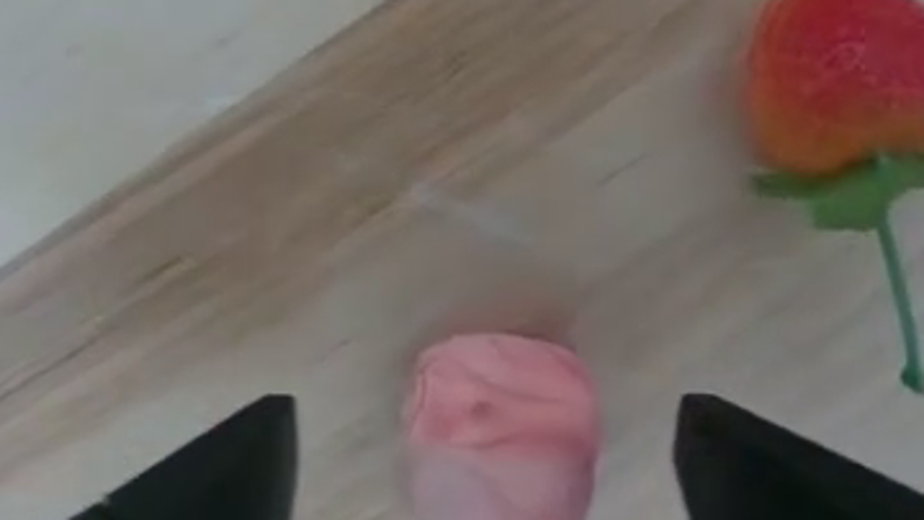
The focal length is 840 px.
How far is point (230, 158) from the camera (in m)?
0.11
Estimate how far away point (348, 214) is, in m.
0.11
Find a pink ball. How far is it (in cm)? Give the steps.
Pixel: (500, 415)
Edges: (407, 449), (598, 449)
Span in the image = 598 − 407 = 191 px
True span ≈ 2.4 cm
Distance from the camera = focal length × true span / span in the image = 840 × 2.4 / 191 = 10.6 cm
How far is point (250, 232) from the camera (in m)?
0.11
